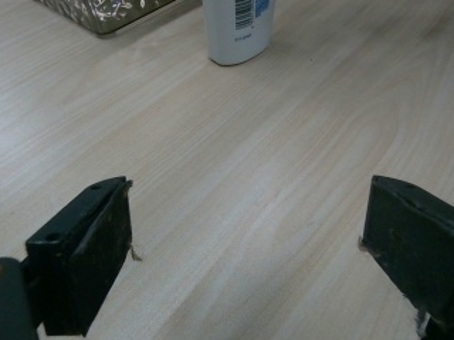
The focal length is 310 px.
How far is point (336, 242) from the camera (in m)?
0.136
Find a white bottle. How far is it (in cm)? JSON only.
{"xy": [240, 19], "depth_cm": 20.6}
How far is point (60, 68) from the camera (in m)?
0.240
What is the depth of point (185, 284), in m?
0.128
